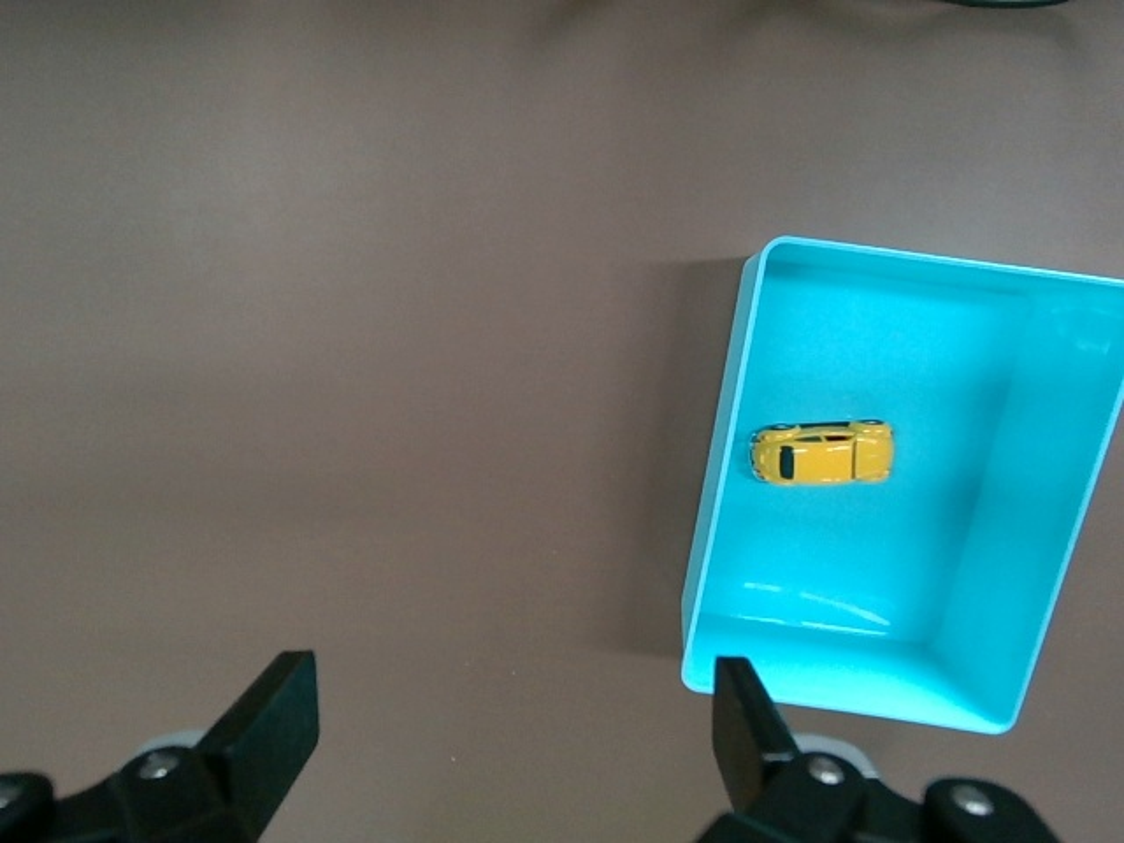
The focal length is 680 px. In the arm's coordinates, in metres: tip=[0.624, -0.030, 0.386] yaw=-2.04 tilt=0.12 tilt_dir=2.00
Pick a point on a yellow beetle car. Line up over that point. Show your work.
Yellow beetle car: at (822, 453)
Where the gripper would land: (583, 397)
Gap right in the picture ≈ 0.181 m
Gap up in the picture ≈ -0.037 m
Picture right, in the arm's axes = (cos(yaw), sin(yaw)) = (cos(-2.04), sin(-2.04)) = (-0.452, -0.892)
Picture up, in the arm's axes = (-sin(yaw), cos(yaw)) = (0.892, -0.452)
Move = gap right * picture right + gap up * picture up = 0.181 * (-0.452, -0.892) + (-0.037) * (0.892, -0.452) = (-0.115, -0.145) m
Target = tip + move = (0.624, -0.030) + (-0.115, -0.145) = (0.509, -0.175) m
Length of the move = sqrt((-0.115)^2 + (-0.145)^2) = 0.185 m
Lined up to begin with (within 0.02 m)? 0.185 >= 0.02, so no
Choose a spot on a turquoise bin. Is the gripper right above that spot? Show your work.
Turquoise bin: at (1056, 529)
Where the gripper would land: (583, 397)
Gap right in the picture ≈ 0.323 m
Gap up in the picture ≈ -0.075 m
Picture right, in the arm's axes = (cos(yaw), sin(yaw)) = (cos(-2.04), sin(-2.04)) = (-0.452, -0.892)
Picture up, in the arm's axes = (-sin(yaw), cos(yaw)) = (0.892, -0.452)
Move = gap right * picture right + gap up * picture up = 0.323 * (-0.452, -0.892) + (-0.075) * (0.892, -0.452) = (-0.213, -0.254) m
Target = tip + move = (0.624, -0.030) + (-0.213, -0.254) = (0.411, -0.284) m
Length of the move = sqrt((-0.213)^2 + (-0.254)^2) = 0.331 m
Lined up (within 0.02 m)? 0.331 >= 0.02, so no
